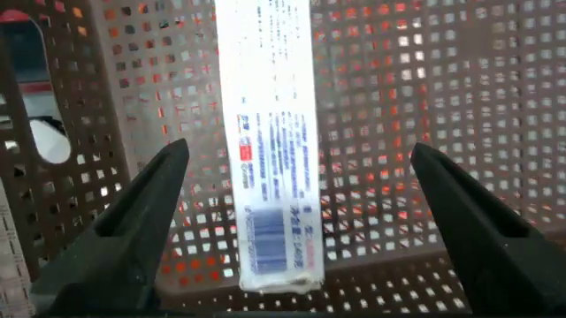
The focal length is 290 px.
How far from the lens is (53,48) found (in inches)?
6.50

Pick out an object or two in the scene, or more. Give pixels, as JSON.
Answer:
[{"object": "box", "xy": [268, 140]}]

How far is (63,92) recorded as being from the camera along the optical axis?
16.6 centimetres
